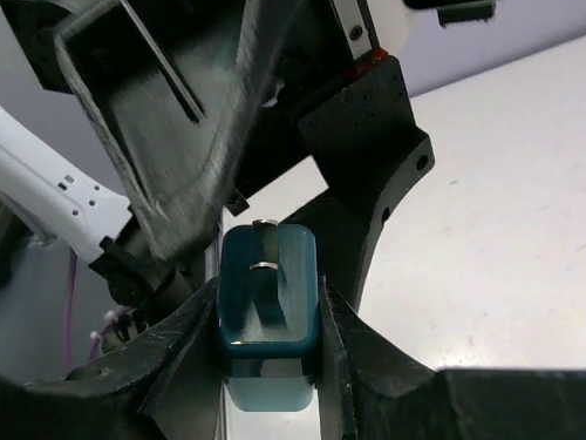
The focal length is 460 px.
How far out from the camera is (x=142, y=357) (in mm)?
82

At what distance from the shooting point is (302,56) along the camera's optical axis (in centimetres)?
18.9

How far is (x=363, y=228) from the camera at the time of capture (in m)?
0.189

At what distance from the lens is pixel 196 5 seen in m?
0.138

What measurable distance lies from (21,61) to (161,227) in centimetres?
23.6

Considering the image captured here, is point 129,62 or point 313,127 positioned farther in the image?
point 313,127

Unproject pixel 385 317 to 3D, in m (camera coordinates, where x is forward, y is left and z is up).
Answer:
(0.468, -0.094, -0.099)

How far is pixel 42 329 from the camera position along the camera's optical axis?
2.030 ft

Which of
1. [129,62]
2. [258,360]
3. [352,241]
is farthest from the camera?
[352,241]

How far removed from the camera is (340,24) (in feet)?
0.580

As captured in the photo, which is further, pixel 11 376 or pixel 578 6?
pixel 578 6

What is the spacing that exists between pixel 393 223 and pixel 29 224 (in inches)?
23.38

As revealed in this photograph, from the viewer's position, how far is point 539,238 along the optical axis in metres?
0.476

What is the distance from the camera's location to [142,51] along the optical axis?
138mm

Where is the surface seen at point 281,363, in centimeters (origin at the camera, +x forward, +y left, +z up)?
(11.0, 0.3, -3.4)

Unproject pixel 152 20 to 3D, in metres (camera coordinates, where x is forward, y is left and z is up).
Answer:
(0.136, 0.041, 0.059)

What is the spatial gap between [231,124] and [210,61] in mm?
28

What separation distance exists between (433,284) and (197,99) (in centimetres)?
40.9

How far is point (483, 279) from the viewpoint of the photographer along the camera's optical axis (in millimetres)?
463

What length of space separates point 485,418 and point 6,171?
18.43 inches

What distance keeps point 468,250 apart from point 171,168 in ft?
1.461

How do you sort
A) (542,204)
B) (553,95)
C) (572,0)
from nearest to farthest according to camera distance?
(542,204) < (553,95) < (572,0)

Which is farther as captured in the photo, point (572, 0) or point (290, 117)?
point (572, 0)
